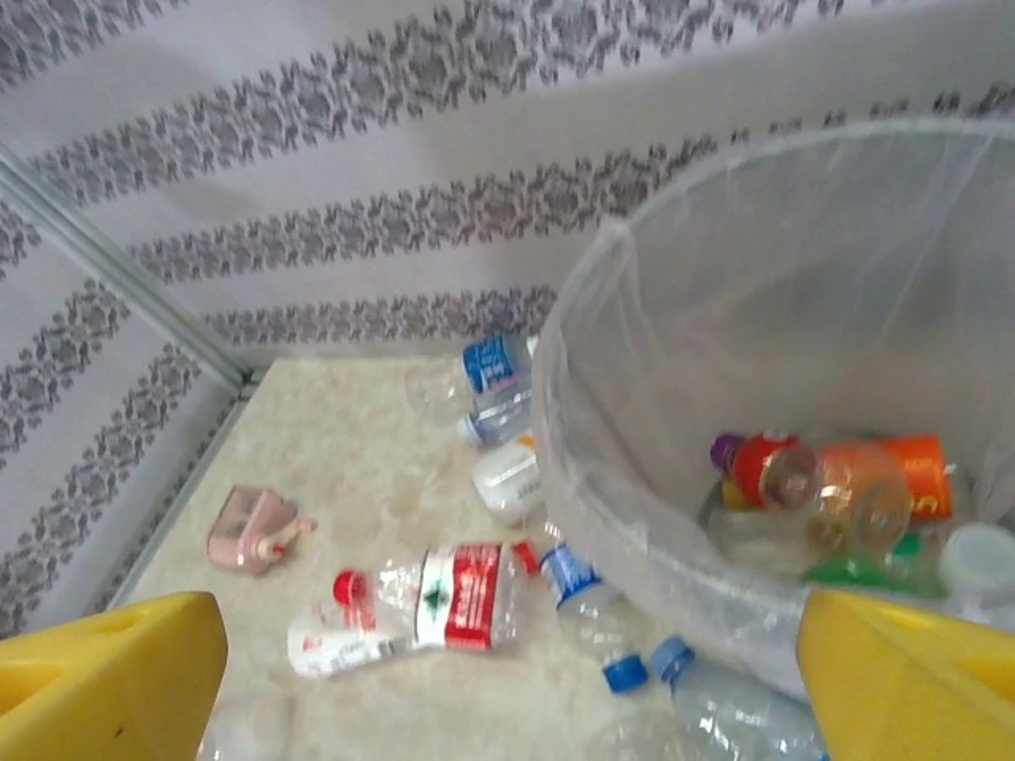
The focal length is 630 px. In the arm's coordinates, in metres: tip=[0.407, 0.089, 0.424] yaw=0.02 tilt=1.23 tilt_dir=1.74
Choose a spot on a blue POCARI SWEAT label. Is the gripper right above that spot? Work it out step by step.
Blue POCARI SWEAT label: at (568, 574)
Where the gripper would land: below the picture
Offset right in the picture ≈ -0.099 m
Offset up in the picture ≈ 0.183 m
Picture right, in the arm's axes = (cos(yaw), sin(yaw)) = (cos(0.02), sin(0.02)) = (1.000, 0.020)
Picture up, in the arm's axes = (-sin(yaw), cos(yaw)) = (-0.020, 1.000)
Move = offset right · picture right + offset up · picture up = -0.099 · (1.000, 0.020) + 0.183 · (-0.020, 1.000) = (-0.103, 0.181) m
Goal = tip + move = (0.407, 0.089) + (-0.103, 0.181) = (0.304, 0.270) m
Length of the move = √((-0.103)² + 0.181²) = 0.208 m
Lined up (within 0.02 m)? 0.208 ≥ 0.02, so no
